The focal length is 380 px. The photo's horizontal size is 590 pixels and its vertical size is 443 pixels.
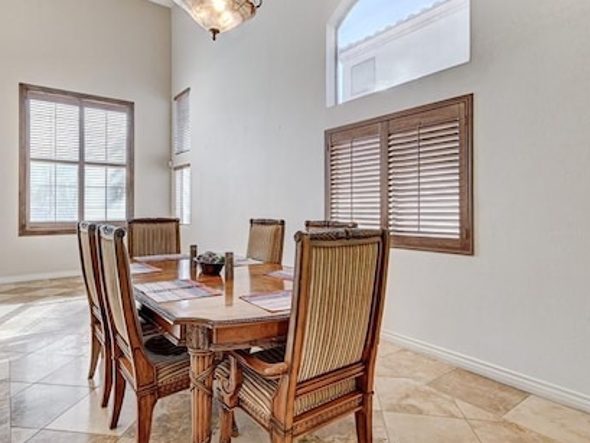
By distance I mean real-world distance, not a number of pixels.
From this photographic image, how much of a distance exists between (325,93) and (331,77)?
0.56 feet

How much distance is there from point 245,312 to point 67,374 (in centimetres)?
194

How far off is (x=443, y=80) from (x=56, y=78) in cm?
604

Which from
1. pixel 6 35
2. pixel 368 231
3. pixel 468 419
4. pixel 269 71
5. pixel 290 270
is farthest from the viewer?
pixel 6 35

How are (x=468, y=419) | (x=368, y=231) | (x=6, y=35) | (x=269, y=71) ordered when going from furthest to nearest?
(x=6, y=35)
(x=269, y=71)
(x=468, y=419)
(x=368, y=231)

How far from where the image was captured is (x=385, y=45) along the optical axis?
3886mm

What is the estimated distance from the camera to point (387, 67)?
153 inches

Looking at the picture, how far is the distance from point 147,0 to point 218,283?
22.7 ft

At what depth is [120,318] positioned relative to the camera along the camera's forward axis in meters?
1.72

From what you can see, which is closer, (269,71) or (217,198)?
(269,71)

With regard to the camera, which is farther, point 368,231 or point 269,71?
point 269,71

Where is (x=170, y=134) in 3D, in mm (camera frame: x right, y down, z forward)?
(-2433, -1694, 7328)

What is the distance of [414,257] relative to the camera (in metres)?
3.23

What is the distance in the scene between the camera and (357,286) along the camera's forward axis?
4.88 feet

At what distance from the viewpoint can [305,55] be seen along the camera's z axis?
13.6ft

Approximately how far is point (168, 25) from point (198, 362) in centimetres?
746

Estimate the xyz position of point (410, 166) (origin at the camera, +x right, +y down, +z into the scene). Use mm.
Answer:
(936, -453, 3205)

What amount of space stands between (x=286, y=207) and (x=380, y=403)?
245 centimetres

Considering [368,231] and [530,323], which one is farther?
[530,323]

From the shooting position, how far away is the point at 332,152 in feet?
12.6

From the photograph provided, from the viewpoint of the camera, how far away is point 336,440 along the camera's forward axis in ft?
6.66

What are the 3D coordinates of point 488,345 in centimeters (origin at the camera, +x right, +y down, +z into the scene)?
(133, 86, 278)

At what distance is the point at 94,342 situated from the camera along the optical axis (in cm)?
257
